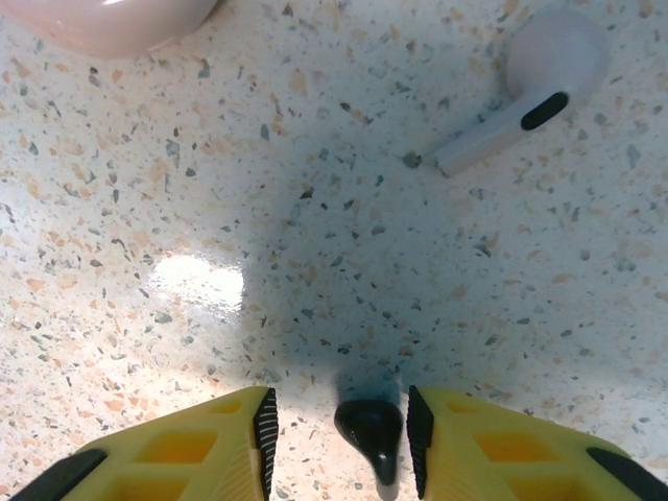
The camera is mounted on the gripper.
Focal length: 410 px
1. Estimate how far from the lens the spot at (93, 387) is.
0.111m or so.
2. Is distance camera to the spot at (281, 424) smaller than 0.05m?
no
